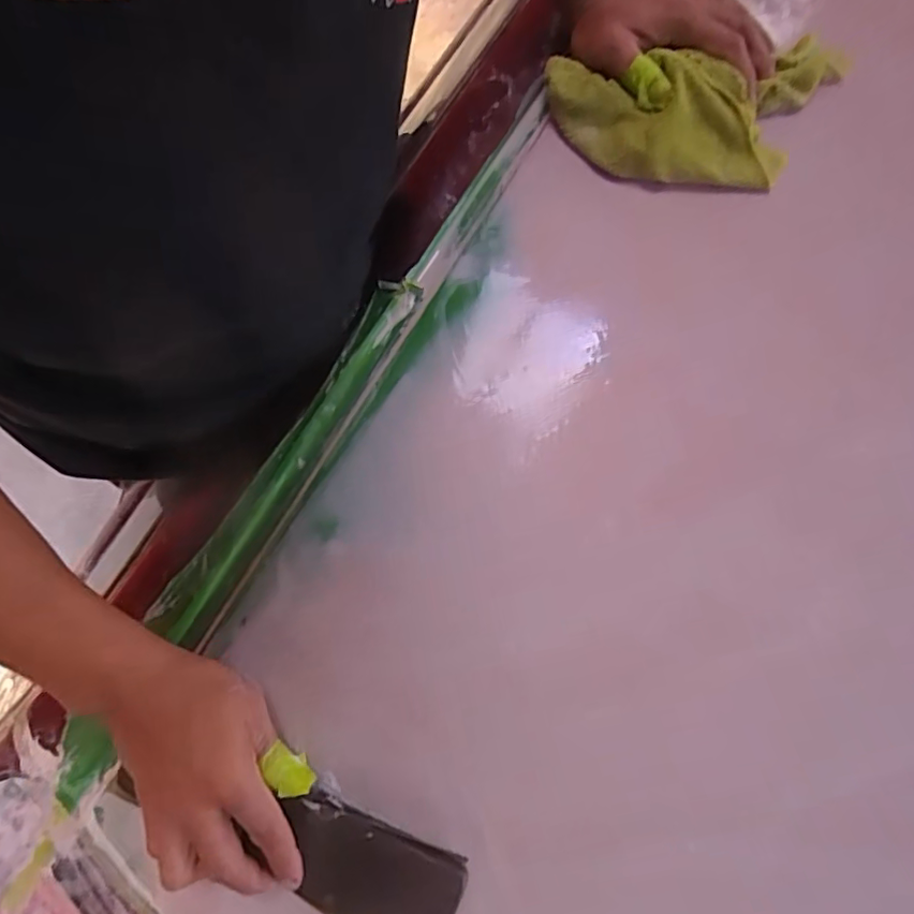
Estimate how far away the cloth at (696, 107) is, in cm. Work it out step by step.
Edges: (547, 94), (846, 71)
Physical size ≈ 22.0 cm
Size in pixels = √((846 − 547)² + (94 − 71)²) = 300 px
Focal length ≈ 600 px
Depth = focal length × physical size ÷ size in pixels = 600 × 22.0 ÷ 300 = 44.0 cm
